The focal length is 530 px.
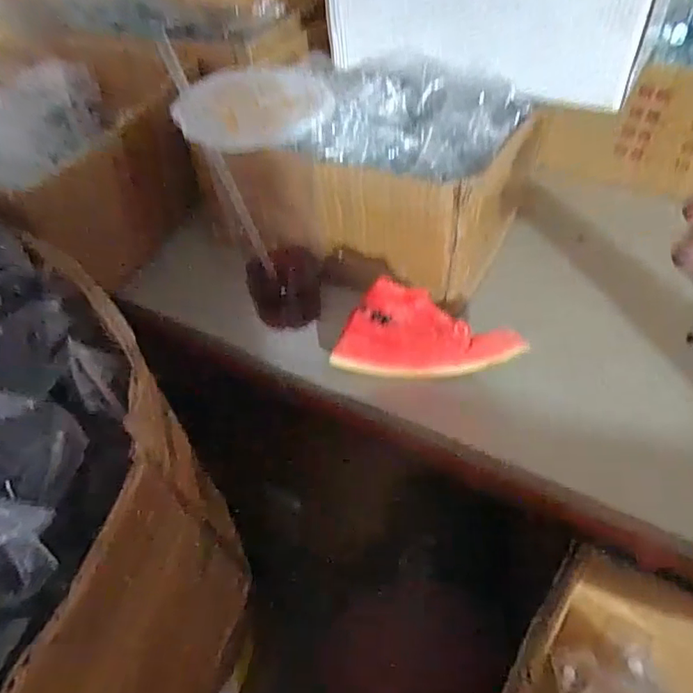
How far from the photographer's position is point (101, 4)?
24.50 inches

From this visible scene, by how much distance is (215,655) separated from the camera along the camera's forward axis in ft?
1.125

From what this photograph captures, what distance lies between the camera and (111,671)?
242mm

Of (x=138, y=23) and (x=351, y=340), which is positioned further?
(x=138, y=23)

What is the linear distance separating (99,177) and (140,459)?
0.266 metres

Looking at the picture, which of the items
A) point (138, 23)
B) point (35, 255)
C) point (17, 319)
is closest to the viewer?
point (17, 319)

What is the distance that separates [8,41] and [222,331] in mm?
383

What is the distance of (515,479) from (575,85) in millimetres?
296

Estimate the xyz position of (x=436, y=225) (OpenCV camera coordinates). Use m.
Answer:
(0.064, -0.086, 0.376)

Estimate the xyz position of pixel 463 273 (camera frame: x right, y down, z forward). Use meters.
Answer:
(0.090, -0.056, 0.407)

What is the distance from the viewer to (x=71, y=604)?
207mm

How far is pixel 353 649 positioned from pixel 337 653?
14 mm

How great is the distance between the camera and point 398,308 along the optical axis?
352 mm

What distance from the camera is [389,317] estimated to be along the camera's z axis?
357 millimetres

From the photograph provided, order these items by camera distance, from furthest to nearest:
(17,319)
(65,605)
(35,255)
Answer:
(35,255), (17,319), (65,605)

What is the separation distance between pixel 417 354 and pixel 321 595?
0.243m

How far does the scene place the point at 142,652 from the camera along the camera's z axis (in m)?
0.265

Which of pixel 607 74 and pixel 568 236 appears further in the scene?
pixel 568 236

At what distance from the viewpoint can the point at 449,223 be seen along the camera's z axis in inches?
14.59

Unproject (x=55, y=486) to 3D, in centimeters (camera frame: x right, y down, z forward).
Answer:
(-13.7, 6.6, 25.0)

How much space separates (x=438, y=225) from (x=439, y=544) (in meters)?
0.288

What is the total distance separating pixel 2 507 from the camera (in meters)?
0.235

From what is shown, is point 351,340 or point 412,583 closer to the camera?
point 351,340
